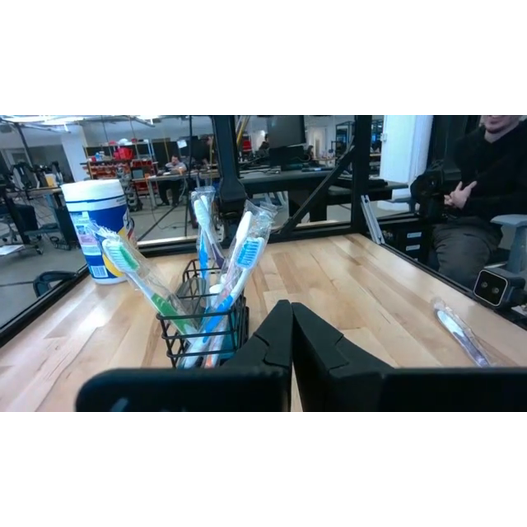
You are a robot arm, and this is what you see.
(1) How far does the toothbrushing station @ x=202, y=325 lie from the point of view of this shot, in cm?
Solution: Looks like 28.5 cm.
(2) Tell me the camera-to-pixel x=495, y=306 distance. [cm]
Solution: I'd estimate 38.9 cm.
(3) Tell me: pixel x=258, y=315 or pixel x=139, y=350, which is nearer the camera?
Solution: It's pixel x=139, y=350.
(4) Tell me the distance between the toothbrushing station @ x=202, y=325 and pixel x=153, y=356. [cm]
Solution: Roughly 13.8 cm in a straight line.
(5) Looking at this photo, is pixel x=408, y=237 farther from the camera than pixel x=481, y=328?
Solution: yes
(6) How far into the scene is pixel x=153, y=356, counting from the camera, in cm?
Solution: Looks like 37.0 cm.
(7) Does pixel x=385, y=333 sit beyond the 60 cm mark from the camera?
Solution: no
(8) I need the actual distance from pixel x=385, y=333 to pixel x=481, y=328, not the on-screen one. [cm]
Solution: ~12.9 cm
